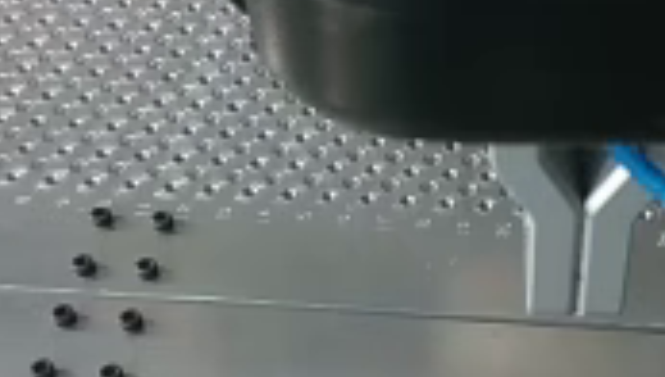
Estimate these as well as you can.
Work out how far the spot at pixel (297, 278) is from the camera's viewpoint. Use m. Approximately 0.561 m.
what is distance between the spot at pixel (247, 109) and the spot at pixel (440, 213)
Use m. ~0.128 m
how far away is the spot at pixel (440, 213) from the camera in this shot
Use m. Close to 0.582 m.
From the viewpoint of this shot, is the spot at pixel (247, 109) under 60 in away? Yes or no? Yes
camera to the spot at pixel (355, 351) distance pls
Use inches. The depth is 20.8 in.
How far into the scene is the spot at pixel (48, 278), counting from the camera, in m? It's about 0.574 m away.
